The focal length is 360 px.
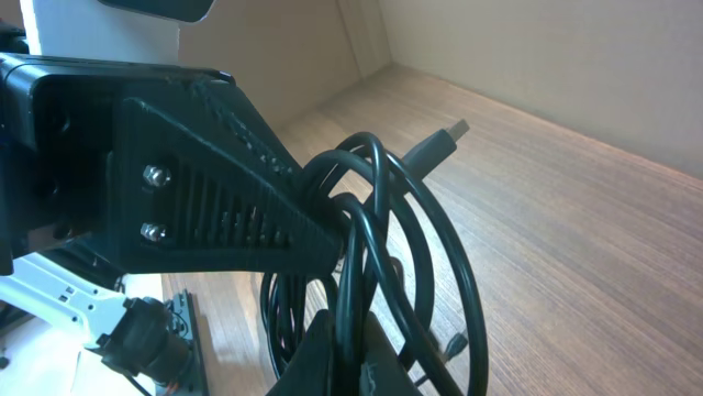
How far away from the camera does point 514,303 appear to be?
0.457 meters

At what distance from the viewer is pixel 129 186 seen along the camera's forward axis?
0.108 metres

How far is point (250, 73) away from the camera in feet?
2.960

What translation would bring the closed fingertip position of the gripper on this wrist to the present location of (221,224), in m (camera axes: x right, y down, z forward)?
(-0.040, -0.026, 0.018)

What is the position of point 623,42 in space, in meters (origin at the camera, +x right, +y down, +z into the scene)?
(0.383, -0.215, 0.490)

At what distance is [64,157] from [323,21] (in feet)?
3.049

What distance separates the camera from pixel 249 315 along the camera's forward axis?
0.588 metres

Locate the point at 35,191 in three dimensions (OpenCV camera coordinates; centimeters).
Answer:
(-9.1, -0.2, 10.2)

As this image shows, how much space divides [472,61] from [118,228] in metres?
0.804

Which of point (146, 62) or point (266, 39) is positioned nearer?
point (146, 62)

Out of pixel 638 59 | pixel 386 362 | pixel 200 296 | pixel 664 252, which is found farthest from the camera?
pixel 200 296

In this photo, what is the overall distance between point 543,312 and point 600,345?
64mm

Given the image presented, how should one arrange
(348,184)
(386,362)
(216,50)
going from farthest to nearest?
(216,50) > (348,184) > (386,362)

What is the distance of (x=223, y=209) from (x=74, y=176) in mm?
45

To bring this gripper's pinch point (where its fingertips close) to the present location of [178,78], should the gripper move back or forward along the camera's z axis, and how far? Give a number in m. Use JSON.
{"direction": "forward", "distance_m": 0.022}

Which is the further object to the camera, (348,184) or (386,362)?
(348,184)

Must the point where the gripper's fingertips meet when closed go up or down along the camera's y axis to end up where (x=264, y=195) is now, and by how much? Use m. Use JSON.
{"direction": "up", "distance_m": 0.035}

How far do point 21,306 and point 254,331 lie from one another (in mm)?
289

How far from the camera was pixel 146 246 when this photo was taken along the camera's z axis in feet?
0.384

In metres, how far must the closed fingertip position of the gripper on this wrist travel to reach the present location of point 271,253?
0.035

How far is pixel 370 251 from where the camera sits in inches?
3.71

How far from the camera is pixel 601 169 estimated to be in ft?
1.819

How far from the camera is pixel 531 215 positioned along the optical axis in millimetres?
540

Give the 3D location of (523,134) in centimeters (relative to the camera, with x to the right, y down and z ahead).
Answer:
(33.1, -11.7, 66.8)

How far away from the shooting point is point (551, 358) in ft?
1.314

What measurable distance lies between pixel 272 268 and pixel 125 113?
63 millimetres

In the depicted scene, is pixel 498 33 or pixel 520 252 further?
pixel 498 33
